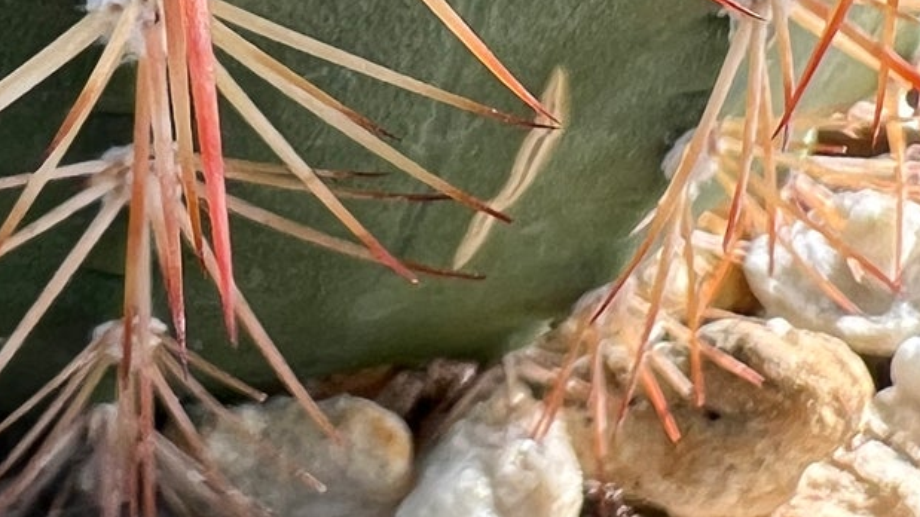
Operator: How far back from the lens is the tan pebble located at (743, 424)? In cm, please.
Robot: 13 cm.
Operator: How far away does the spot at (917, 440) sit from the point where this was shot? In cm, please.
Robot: 14 cm.
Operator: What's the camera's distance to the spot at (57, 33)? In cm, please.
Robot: 11 cm.
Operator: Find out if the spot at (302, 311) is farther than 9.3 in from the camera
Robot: No.
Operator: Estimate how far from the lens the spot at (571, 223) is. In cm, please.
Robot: 13 cm.
